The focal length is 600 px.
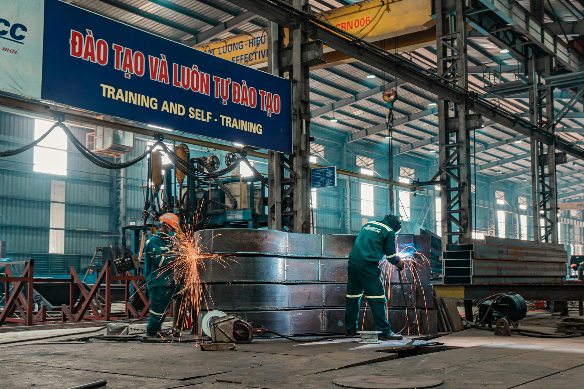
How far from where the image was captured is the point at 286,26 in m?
9.16

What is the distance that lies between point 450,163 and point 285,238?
7.65 metres

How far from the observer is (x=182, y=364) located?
16.0 ft

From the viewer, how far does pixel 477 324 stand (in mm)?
9078

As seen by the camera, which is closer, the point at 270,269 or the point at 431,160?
the point at 270,269

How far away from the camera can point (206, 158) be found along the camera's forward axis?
1486 centimetres

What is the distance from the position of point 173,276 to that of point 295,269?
1529 millimetres

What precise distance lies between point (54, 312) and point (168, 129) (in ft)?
25.1

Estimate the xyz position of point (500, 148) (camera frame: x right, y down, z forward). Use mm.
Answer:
(13513, -3002, 38594)

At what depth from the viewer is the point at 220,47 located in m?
17.2

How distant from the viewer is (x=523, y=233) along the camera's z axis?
50.4 metres

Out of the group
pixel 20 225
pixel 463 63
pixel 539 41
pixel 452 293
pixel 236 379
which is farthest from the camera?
pixel 20 225

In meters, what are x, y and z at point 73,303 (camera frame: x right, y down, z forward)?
(-4.18, 2.09, 11.40)

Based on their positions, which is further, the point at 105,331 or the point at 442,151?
the point at 442,151

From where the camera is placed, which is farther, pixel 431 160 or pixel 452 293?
pixel 431 160

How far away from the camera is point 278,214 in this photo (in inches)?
370

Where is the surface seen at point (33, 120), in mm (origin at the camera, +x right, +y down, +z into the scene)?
(-9994, -2868, 23094)

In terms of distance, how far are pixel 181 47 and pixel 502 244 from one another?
26.9ft

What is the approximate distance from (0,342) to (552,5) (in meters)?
18.1

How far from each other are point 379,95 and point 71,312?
20.2 metres

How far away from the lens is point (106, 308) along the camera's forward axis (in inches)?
416

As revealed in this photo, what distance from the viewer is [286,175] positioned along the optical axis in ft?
35.3

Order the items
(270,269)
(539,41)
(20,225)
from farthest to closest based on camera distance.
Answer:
(20,225) → (539,41) → (270,269)
